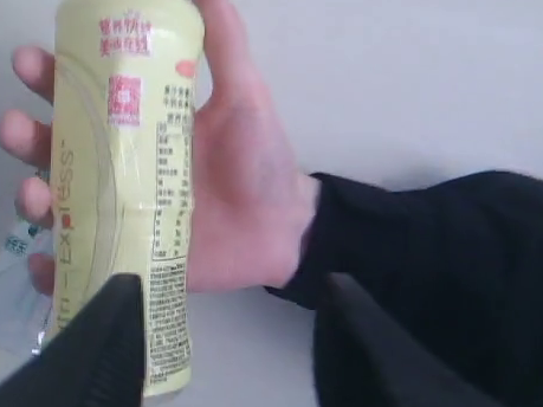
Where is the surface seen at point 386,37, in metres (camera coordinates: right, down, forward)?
(0.084, -0.123, 0.429)

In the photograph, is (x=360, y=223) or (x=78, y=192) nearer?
(x=78, y=192)

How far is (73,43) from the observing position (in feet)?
0.60

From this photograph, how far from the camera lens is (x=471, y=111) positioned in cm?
44.5

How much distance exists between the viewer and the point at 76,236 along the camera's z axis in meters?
0.19

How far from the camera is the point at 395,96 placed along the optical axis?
0.43m

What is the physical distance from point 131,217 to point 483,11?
362 millimetres

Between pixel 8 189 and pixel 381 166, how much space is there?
10.16 inches

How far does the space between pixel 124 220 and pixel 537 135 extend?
1.215 ft

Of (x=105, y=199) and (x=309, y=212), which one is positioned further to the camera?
(x=309, y=212)

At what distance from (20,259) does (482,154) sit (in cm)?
32.8

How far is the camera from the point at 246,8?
1.333ft

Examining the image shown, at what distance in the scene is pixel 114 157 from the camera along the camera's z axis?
184mm

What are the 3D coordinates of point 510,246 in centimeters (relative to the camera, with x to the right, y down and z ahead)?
(12.5, 2.2, 32.3)

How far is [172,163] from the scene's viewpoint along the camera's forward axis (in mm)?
195

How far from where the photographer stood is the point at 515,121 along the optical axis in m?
0.45

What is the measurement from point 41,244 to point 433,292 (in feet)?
0.69

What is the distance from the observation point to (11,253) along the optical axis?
0.33 meters

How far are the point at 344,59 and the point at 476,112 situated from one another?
0.11 m

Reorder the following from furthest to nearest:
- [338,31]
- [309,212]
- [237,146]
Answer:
1. [338,31]
2. [309,212]
3. [237,146]

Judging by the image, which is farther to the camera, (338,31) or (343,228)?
(338,31)

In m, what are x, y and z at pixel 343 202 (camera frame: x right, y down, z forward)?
(0.036, -0.001, 0.301)

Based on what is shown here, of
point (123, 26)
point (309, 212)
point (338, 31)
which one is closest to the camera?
point (123, 26)
